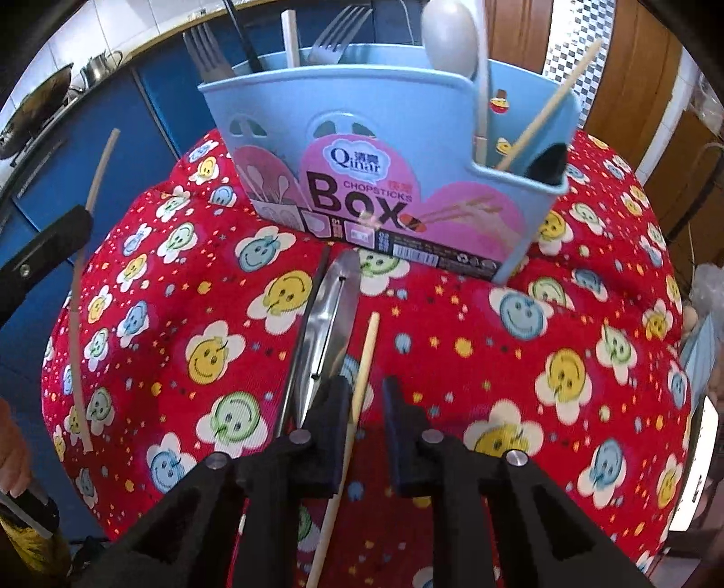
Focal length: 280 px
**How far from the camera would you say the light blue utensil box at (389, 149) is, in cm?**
9.7 centimetres from the camera.

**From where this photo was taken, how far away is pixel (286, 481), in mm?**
Around 60 millimetres.

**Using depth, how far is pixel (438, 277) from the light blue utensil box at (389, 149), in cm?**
About 7.5 centimetres.

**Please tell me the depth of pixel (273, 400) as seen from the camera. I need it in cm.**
Roughly 12.6 centimetres from the viewpoint.

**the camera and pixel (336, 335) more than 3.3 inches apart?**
Yes.

